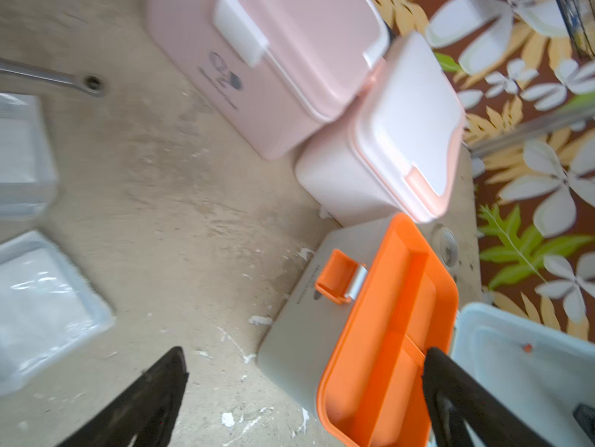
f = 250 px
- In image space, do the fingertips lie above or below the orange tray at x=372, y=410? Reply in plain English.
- The fingertips appear above the orange tray at x=372, y=410 in the photo.
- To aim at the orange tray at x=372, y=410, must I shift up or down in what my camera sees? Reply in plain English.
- Head down to aim at the orange tray.
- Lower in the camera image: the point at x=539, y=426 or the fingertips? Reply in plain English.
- In the camera image, the point at x=539, y=426 appears lower than the fingertips.
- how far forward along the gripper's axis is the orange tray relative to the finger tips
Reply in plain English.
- Around 7.4 cm to go.
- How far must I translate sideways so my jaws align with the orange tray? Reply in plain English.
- Roughly 6.4 cm right.
